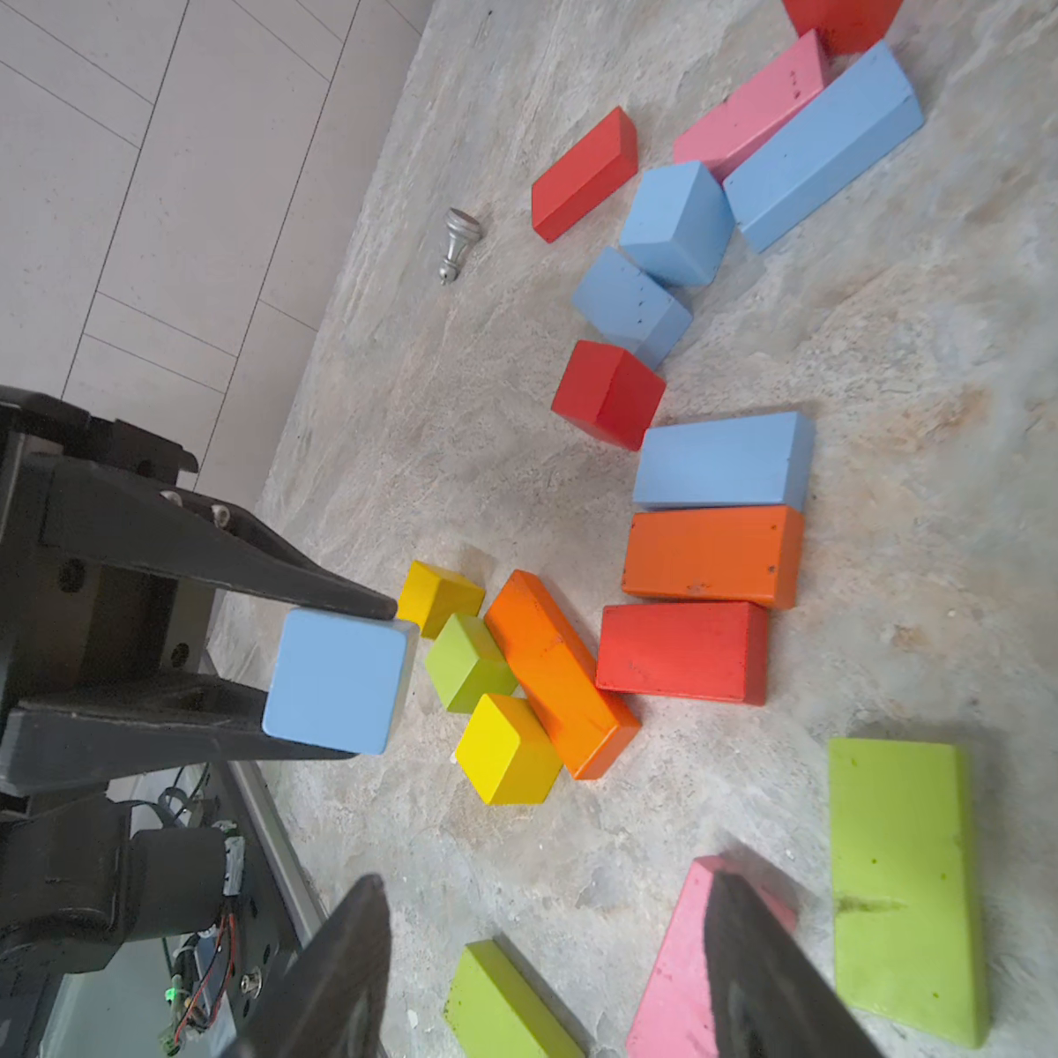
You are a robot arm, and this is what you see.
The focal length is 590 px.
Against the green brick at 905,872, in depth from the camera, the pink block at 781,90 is farther.
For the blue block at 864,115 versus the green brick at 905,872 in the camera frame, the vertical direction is up.
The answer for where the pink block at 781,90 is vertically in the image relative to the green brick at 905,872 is up.
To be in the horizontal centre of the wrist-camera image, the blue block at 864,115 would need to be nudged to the left.
